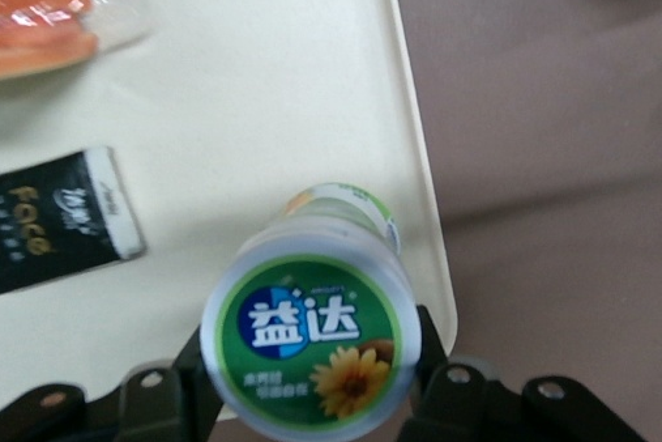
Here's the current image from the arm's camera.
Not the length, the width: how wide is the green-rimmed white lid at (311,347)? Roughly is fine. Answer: roughly 5 cm
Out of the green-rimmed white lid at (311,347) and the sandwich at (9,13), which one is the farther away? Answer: It would be the sandwich.
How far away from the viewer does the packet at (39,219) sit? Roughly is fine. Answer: It's about 23 cm away.
